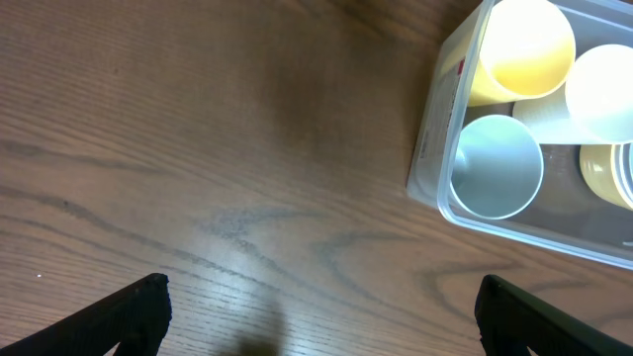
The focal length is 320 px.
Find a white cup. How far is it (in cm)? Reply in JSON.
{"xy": [497, 171], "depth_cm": 27.4}
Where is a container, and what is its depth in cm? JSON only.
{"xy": [572, 223], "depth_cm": 33.5}
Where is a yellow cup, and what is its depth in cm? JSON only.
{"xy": [528, 44], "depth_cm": 25.4}
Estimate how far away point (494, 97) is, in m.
0.249
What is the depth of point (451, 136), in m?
0.221
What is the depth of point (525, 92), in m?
0.244
